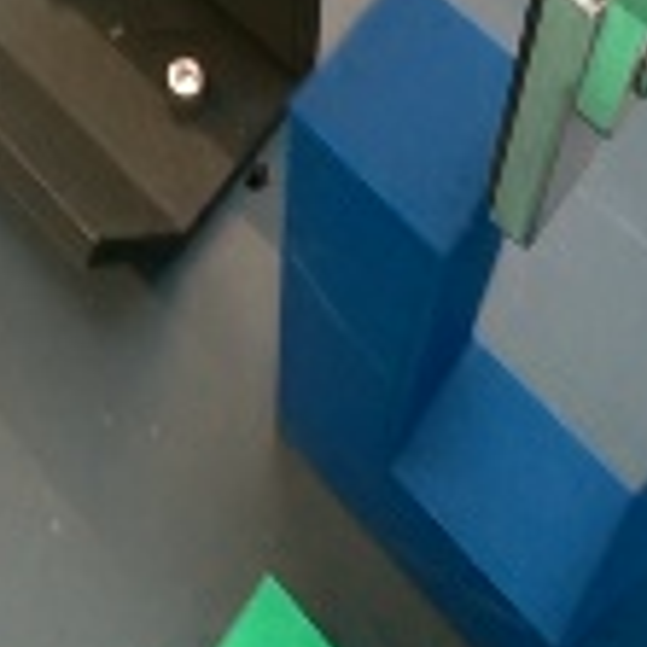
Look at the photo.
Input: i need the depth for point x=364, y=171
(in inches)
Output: Estimated at 5.3 inches.
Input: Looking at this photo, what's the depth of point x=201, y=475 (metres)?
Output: Approximately 0.221 metres.
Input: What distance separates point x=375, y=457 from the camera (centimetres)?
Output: Around 19.1 centimetres.
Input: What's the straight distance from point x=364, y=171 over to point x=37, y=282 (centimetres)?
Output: Around 13.0 centimetres, point to point.
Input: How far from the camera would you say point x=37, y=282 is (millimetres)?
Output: The depth is 235 millimetres.
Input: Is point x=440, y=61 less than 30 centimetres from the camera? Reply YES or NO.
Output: YES
